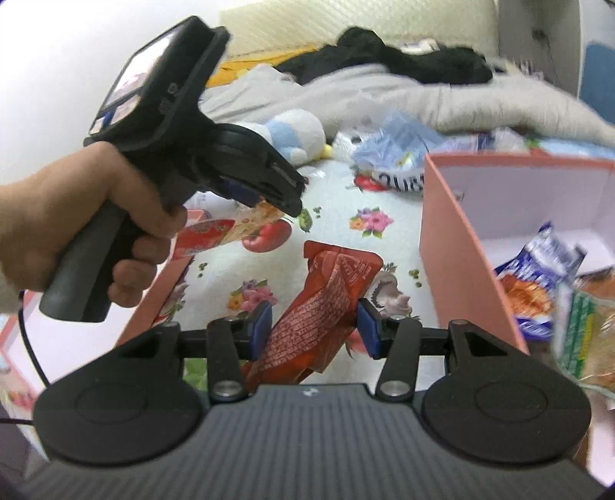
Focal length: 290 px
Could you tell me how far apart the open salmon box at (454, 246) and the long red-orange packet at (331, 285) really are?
approximately 11.7 cm
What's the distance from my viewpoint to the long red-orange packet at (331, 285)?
approximately 13.9 cm
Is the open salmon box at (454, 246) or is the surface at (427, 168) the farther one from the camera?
the surface at (427, 168)
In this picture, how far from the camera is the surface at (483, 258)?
approximately 14.6 cm
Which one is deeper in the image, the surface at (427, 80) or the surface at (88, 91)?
the surface at (88, 91)
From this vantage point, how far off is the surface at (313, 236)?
approximately 37.0 cm
